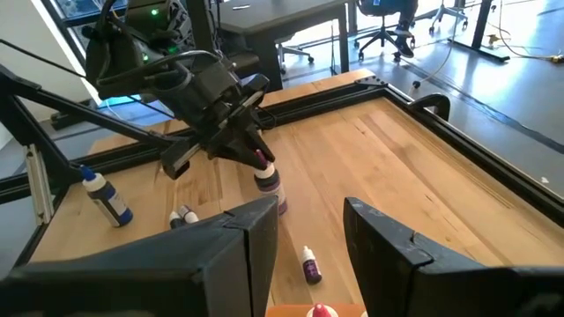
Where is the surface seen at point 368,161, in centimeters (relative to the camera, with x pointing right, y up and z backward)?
(14.3, -0.5, -50.6)

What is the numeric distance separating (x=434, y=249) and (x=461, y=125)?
90.97 inches

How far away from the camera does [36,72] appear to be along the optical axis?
2.925 m

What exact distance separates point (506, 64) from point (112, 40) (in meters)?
3.275

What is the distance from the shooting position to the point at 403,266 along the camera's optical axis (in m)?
0.063

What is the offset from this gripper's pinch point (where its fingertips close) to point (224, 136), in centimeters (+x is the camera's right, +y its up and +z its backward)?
(-8.9, 4.7, -24.1)

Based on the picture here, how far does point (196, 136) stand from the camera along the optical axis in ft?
1.142

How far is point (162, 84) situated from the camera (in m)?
0.316

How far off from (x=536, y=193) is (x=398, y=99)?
0.326m

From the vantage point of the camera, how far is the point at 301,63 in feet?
10.676

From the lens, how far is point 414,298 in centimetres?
5.9

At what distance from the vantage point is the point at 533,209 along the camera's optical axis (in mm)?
376

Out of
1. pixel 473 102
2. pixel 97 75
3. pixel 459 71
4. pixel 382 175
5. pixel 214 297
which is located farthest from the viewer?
pixel 459 71

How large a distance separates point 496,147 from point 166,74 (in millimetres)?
2068

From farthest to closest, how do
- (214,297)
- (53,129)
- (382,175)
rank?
(53,129) > (382,175) > (214,297)

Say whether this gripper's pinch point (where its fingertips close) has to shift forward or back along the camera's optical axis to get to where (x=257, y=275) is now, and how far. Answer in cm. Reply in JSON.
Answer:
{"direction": "back", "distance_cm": 4.0}

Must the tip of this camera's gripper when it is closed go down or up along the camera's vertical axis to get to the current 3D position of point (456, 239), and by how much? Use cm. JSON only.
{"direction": "down", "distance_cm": 8.4}

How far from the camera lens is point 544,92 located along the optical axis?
2.163 m

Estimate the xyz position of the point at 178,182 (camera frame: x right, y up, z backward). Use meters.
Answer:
(-0.210, -0.045, -0.546)

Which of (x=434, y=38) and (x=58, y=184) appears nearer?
(x=58, y=184)

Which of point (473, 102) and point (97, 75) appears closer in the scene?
point (97, 75)

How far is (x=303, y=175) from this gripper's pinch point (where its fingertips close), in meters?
0.397

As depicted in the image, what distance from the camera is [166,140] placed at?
0.611m

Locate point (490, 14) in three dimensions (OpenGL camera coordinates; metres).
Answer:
(2.167, 1.550, -3.036)

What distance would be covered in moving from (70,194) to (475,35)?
3569 mm

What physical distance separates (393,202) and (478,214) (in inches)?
4.28

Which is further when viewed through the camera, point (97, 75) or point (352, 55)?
point (352, 55)
